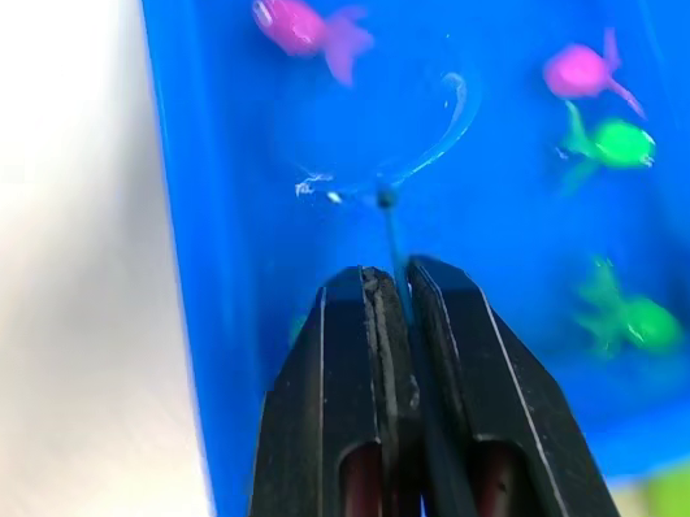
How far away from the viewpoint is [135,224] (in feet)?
0.501

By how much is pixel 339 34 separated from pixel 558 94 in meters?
0.078

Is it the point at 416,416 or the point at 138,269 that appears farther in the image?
the point at 138,269

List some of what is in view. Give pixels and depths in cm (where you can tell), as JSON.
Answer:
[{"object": "net", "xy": [378, 129]}, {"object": "pink fish", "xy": [295, 25], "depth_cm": 14.3}]

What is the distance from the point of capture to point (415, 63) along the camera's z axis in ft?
0.542

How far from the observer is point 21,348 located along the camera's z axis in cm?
14.4

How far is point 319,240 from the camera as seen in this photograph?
0.483 ft

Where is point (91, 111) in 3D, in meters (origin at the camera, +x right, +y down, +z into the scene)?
(-0.079, -0.046, 0.158)

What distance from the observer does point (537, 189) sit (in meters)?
0.163

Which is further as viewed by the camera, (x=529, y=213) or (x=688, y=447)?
(x=529, y=213)

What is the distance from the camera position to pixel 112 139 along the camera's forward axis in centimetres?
15.6

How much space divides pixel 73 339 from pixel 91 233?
0.031m

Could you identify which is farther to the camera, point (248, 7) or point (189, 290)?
point (248, 7)

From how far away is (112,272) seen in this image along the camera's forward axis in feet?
0.493

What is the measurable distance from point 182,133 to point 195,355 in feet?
0.167

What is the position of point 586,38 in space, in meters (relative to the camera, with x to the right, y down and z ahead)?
(0.087, -0.080, 0.178)

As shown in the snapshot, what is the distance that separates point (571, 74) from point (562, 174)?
3.5 cm

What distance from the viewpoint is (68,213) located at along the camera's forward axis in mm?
152
